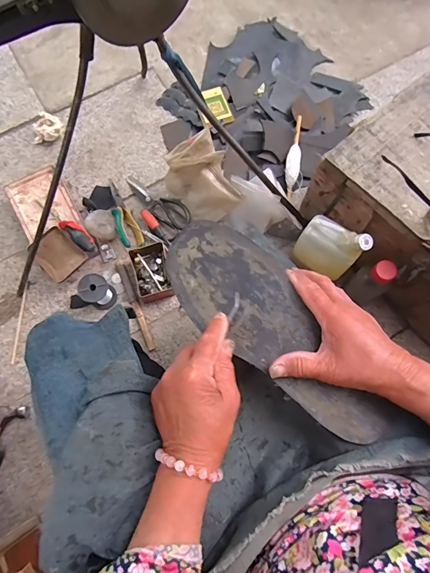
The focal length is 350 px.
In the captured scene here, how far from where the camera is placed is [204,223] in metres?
0.396

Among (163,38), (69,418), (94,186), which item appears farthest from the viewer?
(94,186)

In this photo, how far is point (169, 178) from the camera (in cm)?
78.5

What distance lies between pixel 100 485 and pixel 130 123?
840mm

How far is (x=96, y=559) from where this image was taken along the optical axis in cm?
31.6

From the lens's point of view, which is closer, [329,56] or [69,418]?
[69,418]

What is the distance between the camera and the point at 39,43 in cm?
94.2

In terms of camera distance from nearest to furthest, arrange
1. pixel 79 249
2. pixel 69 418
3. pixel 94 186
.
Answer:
1. pixel 69 418
2. pixel 79 249
3. pixel 94 186

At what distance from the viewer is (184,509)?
0.280 m

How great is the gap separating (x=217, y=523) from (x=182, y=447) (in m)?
0.084

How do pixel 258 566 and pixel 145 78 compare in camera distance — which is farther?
pixel 145 78

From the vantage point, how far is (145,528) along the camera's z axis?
282 mm

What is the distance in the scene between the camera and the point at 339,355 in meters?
0.320

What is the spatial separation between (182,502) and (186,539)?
0.086ft

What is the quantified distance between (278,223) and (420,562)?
2.182ft

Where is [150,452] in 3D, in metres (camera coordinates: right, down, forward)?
(-0.059, 0.154, 0.323)

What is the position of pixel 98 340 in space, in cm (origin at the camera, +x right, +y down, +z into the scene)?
(-12.8, 5.9, 38.4)

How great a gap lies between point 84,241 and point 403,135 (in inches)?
25.84

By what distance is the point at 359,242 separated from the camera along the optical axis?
24.61 inches

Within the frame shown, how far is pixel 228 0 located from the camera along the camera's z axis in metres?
0.997

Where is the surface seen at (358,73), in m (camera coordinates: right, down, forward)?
(0.393, -0.583, 0.957)

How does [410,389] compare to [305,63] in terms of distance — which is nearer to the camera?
[410,389]

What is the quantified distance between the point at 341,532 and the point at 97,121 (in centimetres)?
95.6
